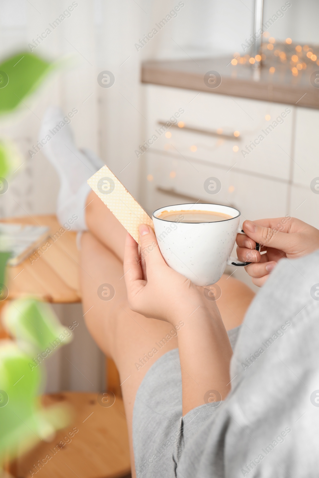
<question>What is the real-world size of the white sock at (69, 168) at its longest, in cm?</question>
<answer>23.5 cm.</answer>
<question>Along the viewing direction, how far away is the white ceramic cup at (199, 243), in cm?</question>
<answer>71.5 cm.</answer>
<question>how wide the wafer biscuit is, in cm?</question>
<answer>2.7 cm.</answer>
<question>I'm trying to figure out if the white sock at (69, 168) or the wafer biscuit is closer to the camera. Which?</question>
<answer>The wafer biscuit.</answer>
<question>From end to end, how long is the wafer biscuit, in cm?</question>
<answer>8.5 cm.</answer>
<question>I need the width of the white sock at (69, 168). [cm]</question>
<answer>8.7 cm.</answer>
